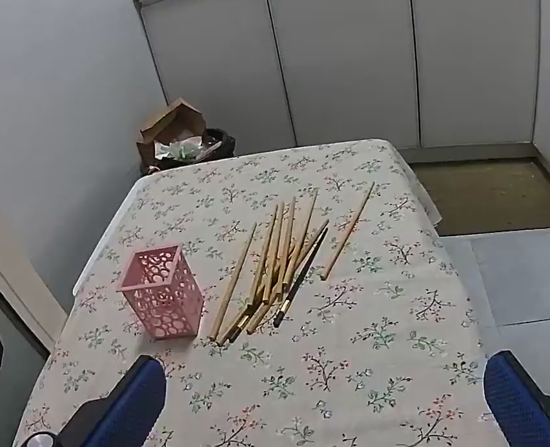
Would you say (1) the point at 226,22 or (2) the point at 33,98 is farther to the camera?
(1) the point at 226,22

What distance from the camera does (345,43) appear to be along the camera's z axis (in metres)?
1.068

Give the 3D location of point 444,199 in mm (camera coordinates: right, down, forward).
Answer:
(506, -77, 1121)

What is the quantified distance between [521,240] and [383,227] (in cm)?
58.1

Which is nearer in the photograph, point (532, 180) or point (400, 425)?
point (400, 425)

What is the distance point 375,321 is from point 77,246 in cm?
68.1

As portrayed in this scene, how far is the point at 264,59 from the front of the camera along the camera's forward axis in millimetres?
1134

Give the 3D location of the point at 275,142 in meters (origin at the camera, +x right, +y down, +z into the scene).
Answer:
(-0.002, -0.268, 1.299)

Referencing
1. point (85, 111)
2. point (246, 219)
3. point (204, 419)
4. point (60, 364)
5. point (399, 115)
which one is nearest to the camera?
point (204, 419)

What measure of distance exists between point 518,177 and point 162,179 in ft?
3.534

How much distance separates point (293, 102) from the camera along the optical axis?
47.52 inches

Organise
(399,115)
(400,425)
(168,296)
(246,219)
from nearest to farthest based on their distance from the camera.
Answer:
(400,425), (168,296), (246,219), (399,115)

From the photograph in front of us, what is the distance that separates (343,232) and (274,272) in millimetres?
128

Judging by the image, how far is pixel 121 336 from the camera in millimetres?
529

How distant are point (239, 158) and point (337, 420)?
0.626m

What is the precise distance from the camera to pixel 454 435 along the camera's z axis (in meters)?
0.311

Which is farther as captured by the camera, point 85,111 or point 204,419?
point 85,111

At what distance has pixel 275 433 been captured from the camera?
1.205 ft

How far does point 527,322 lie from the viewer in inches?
28.19

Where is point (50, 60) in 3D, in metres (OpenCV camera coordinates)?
(-0.510, -0.367, 0.735)

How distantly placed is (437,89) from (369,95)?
21.4 centimetres

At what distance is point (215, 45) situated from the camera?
1126 mm

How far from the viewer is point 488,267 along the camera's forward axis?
873mm
